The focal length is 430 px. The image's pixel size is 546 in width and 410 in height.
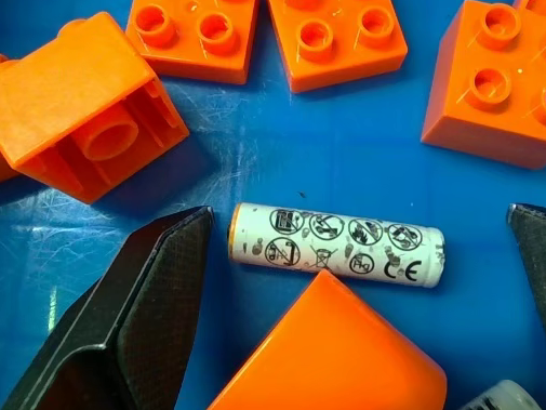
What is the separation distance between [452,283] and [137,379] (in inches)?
2.95

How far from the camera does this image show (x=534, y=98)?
0.09 metres

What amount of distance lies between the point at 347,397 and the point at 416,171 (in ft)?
0.20

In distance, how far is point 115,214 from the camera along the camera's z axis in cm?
10.6

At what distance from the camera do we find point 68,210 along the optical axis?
0.348 ft

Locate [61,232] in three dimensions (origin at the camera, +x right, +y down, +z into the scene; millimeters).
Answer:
(-51, 6, 105)

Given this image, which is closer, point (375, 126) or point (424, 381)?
point (424, 381)

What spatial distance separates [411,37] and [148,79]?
76 millimetres

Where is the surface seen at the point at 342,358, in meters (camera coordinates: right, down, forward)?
(0.012, 0.027, 0.075)

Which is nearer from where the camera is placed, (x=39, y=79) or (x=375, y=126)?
(x=39, y=79)

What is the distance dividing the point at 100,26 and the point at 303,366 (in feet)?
0.25

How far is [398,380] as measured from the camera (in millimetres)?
75

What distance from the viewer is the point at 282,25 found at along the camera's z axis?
0.11 m

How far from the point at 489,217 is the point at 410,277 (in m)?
0.03

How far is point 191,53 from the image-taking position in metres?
0.11

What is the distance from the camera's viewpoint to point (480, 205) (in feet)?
0.35

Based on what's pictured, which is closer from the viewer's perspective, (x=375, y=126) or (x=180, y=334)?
(x=180, y=334)

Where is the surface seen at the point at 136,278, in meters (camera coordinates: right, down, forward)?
(-0.021, 0.012, 0.069)

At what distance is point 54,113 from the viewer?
0.08 meters

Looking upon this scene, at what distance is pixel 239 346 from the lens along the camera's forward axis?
0.10 meters

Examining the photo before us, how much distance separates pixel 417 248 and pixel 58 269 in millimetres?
83
